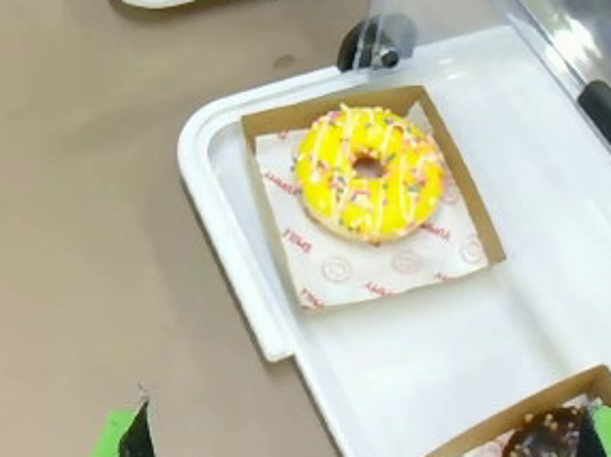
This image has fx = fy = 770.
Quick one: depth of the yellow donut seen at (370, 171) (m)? 0.480 metres.
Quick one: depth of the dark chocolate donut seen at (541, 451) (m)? 0.386 metres.
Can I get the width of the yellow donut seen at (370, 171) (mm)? Approximately 92 millimetres.
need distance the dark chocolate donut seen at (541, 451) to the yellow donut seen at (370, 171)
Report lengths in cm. I get 19.9 centimetres.
